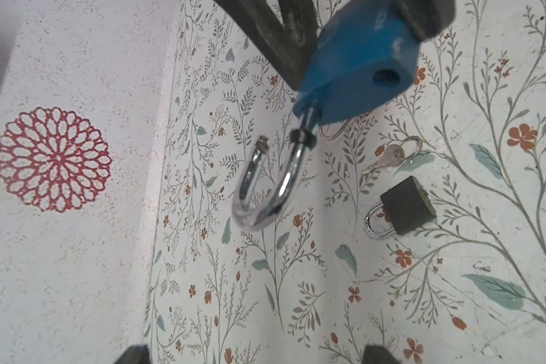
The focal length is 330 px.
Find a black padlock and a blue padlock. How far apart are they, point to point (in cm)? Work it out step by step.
Black padlock: at (404, 202), depth ≈ 23.9 cm
Blue padlock: at (362, 64), depth ≈ 8.0 cm
Offset across the image ≈ 9.4 cm
Depth offset = 23.9 - 8.0 = 15.9 cm
Straight-line distance = √(offset across the image² + depth offset²) = √(9.4² + 15.9²) = 18.5 cm
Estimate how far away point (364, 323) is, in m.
0.25
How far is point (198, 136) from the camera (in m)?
0.53
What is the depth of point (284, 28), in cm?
10.8
